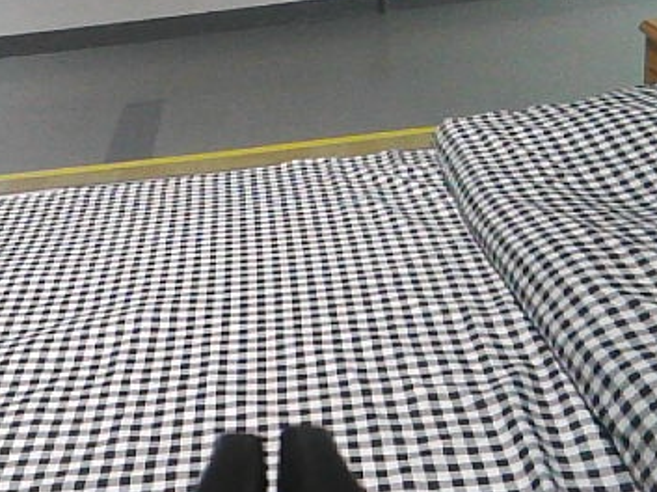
Input: depth from camera for the spot at (241, 101)
Output: Approximately 3.51m
Input: Based on this photo, what's the distance between the spot at (241, 101) and the spot at (160, 401)?
Output: Approximately 2.69m
Input: whether the spot at (160, 401) is farther from the viewer than the spot at (56, 127)
Output: No
Input: Tell me whether the spot at (38, 414) is closer to the camera than the spot at (445, 228).
Output: Yes
Input: What is the distance between the camera and the spot at (544, 153)?
Output: Approximately 1.25m
Input: Depth to the spot at (86, 228), please.
Output: Approximately 1.35m
Input: Now find how far the spot at (86, 228) is from the spot at (544, 153).
Output: Approximately 0.66m
